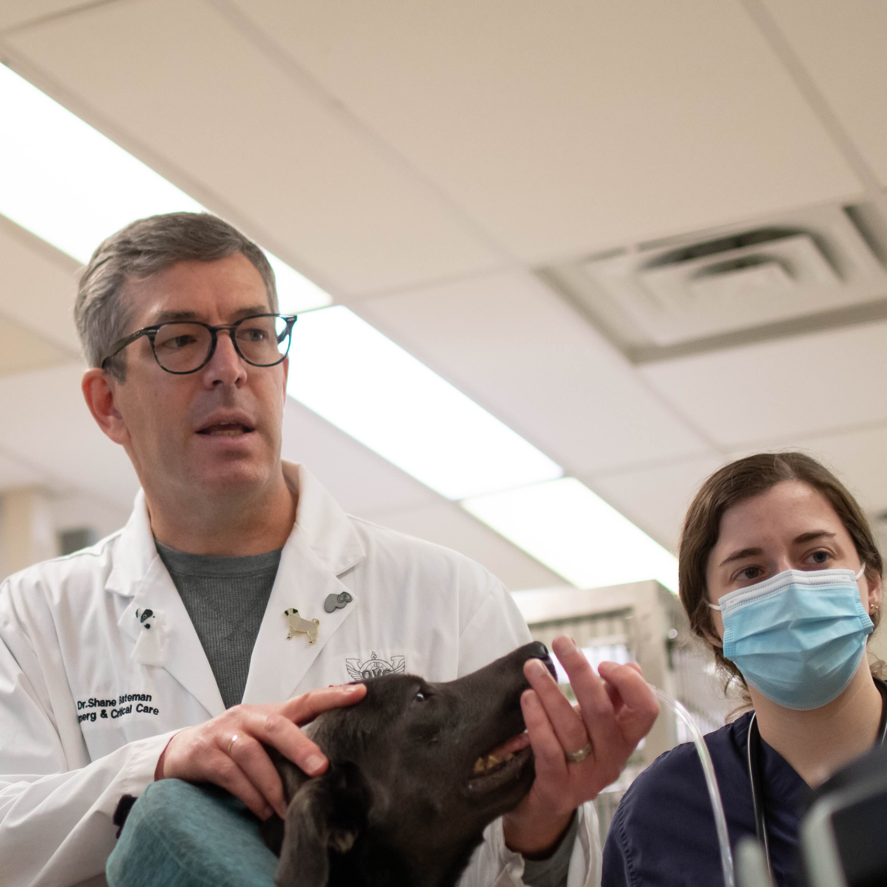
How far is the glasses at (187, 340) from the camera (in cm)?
214.9
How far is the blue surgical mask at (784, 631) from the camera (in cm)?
225.5
